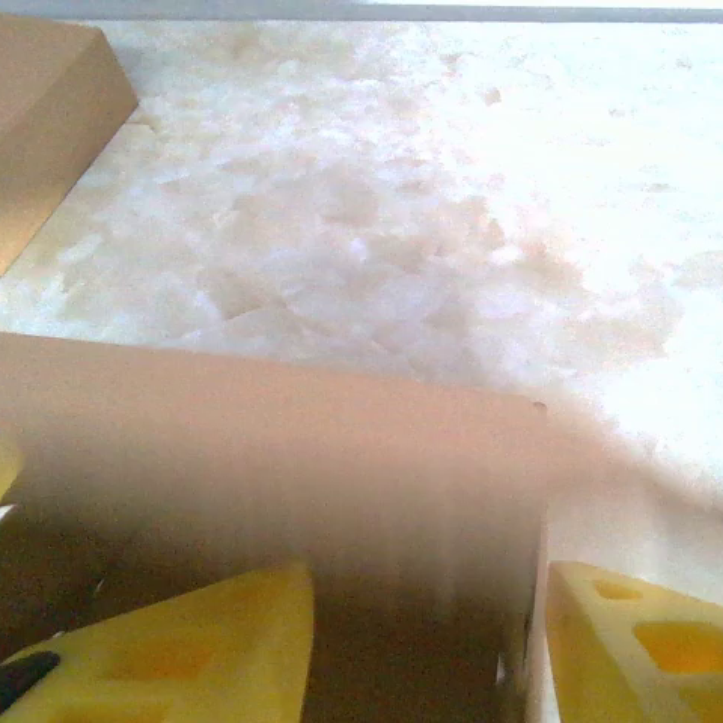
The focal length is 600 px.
Q: In the gripper's frame of reference, is the brown cardboard box near 39,94 up or down from the jaws' axis, and how much? Answer in meters. No need to be exact.
A: 0.07 m up
